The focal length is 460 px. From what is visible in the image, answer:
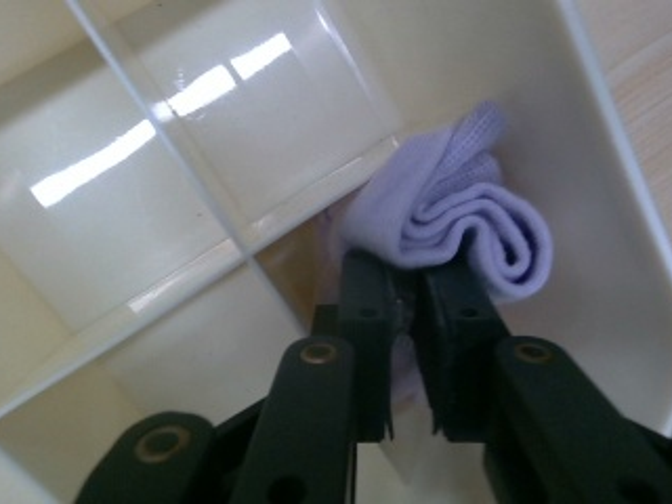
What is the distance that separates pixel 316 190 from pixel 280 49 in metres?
0.04

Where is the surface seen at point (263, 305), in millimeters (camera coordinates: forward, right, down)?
(138, -22, 16)

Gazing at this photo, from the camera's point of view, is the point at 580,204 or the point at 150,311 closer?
the point at 580,204

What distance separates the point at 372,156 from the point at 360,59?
2.8cm

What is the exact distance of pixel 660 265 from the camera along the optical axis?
0.07 metres

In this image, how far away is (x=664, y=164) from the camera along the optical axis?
159 mm

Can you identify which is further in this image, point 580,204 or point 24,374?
point 24,374

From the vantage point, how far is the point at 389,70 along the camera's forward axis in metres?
0.13

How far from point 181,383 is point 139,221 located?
1.93 inches

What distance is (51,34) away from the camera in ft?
0.35

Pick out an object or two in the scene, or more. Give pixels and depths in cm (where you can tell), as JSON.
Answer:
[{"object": "lilac cloth", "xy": [456, 225]}, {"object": "divided tray", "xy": [645, 211], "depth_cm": 6.9}]

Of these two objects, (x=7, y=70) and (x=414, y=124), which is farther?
(x=414, y=124)

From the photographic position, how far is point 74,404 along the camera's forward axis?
0.370 ft

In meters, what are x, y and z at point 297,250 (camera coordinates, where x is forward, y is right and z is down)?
(0.137, -0.012, 0.000)

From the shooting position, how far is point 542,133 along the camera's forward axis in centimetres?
8.0

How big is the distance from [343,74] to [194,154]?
4.8cm

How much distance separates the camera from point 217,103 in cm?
12.7

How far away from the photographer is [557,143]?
78 mm
